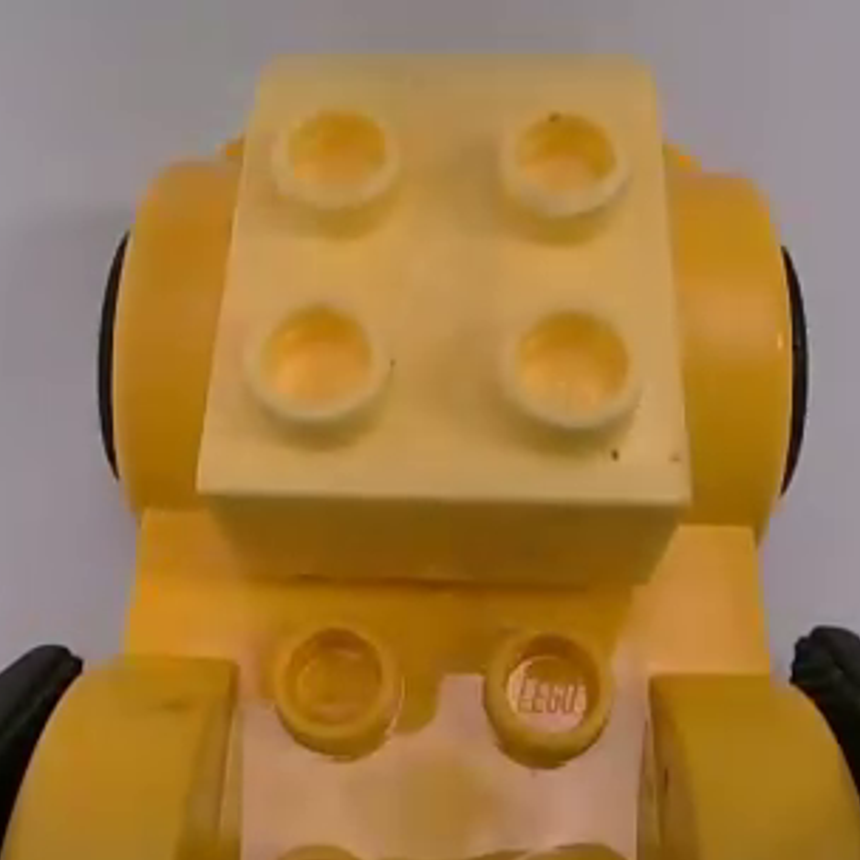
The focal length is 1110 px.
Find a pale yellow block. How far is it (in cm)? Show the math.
Pixel: (437, 261)
Edge pixels: (225, 278), (674, 285)
Size in pixels = sqrt((674 - 225)**2 + (285 - 278)**2) = 449 px
Actual size ~ 3.2 cm
Distance = focal length * actual size / size in pixels = 1110 * 3.2 / 449 = 7.9 cm
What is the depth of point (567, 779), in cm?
8.1
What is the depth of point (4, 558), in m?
0.112
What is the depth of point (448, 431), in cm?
7.5
